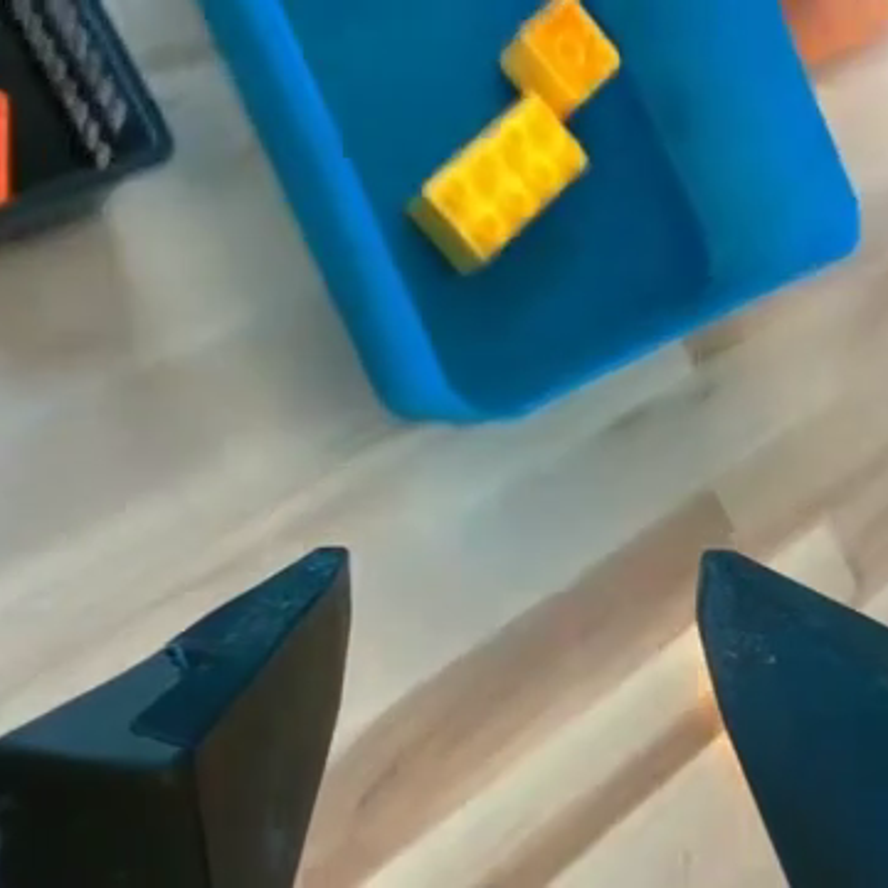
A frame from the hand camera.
**Question:** Would a 1 cm slot accommodate the yellow-orange studded plastic brick seen at (487,196) widthwise? (yes/no)
**Answer:** No.

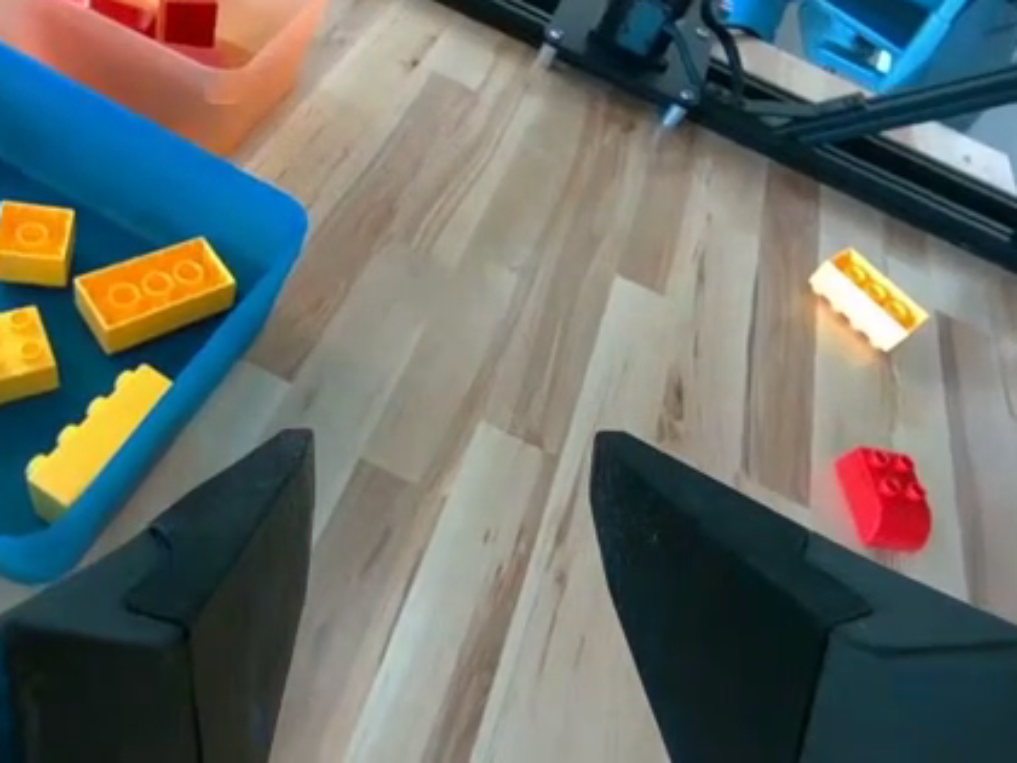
**Question:** Would a 8 cm slot accommodate the red block seen at (877,473) widthwise? (yes/no)
**Answer:** Yes.

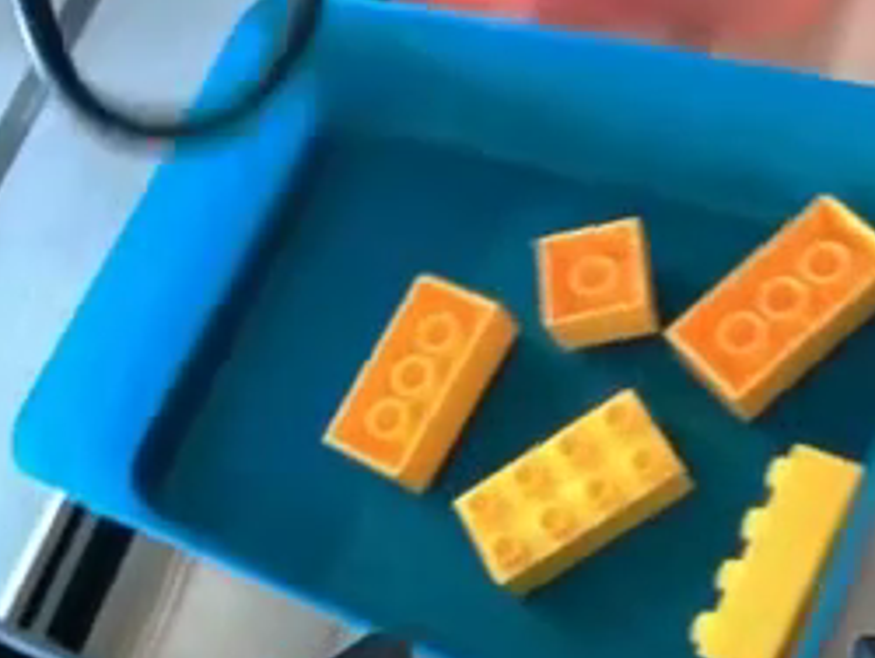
**Question:** Would a 8 cm slot accommodate the orange block seen at (813,281) widthwise? (yes/no)
**Answer:** Yes.

